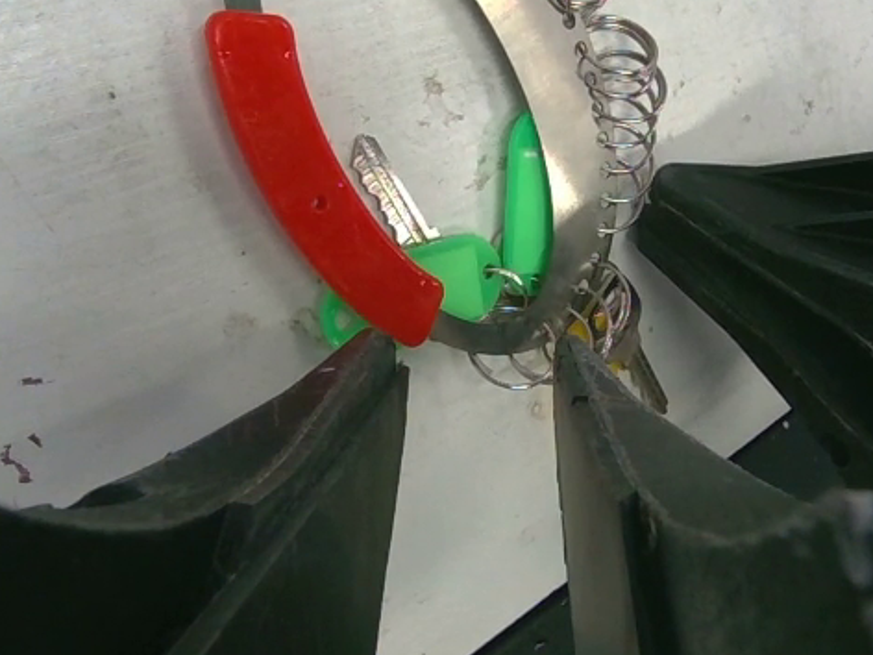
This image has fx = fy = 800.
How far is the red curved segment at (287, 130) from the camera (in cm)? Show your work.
True size ≈ 8.0 cm
Edge pixels: (219, 14), (413, 344)
Size in pixels = sqrt((413 - 219)^2 + (344 - 14)^2) = 383 px
Depth = focal length * true size / size in pixels = 800 * 8.0 / 383 = 16.7 cm
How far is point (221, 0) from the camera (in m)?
0.160
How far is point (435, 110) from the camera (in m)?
0.192
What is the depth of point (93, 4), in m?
0.146
